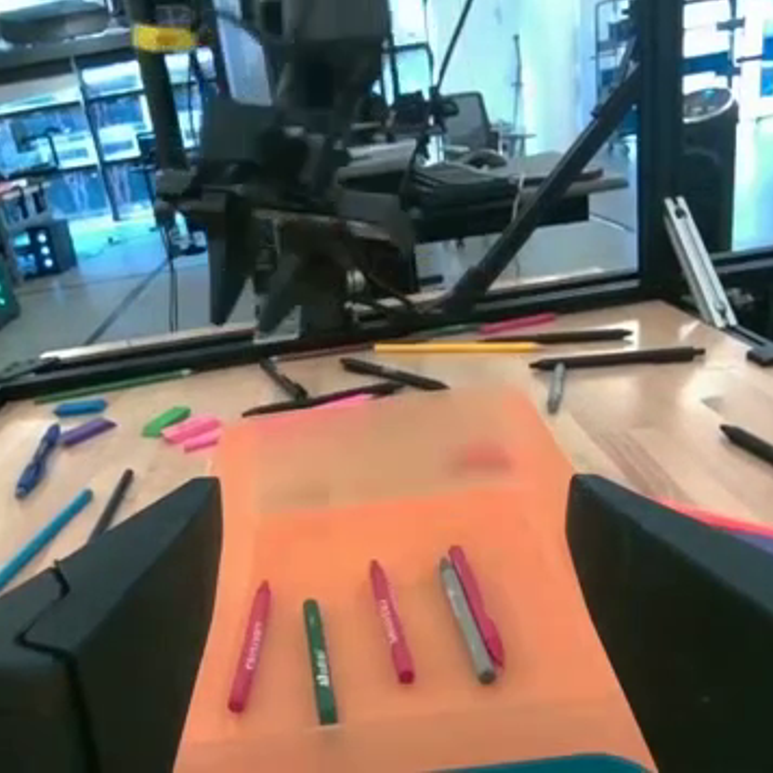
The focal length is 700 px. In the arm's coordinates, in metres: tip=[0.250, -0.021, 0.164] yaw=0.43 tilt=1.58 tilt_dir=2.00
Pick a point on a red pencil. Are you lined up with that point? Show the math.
Red pencil: pixel (384, 598)
Spot straight below the gripper: below the picture
Offset right in the picture ~ -0.011 m
Offset up in the picture ~ 0.210 m
Picture right, in the arm's axes = (cos(yaw), sin(yaw)) = (cos(0.43), sin(0.43)) = (0.909, 0.417)
Picture up, in the arm's axes = (-sin(yaw), cos(yaw)) = (-0.417, 0.909)
Move = offset right * picture right + offset up * picture up = -0.011 * (0.909, 0.417) + 0.210 * (-0.417, 0.909) = (-0.098, 0.186) m
Goal = tip + move = (0.250, -0.021) + (-0.098, 0.186) = (0.152, 0.165) m
Length of the move = sqrt((-0.098)**2 + 0.186**2) = 0.210 m
Lined up (within 0.02 m)? 0.210 >= 0.02, so no
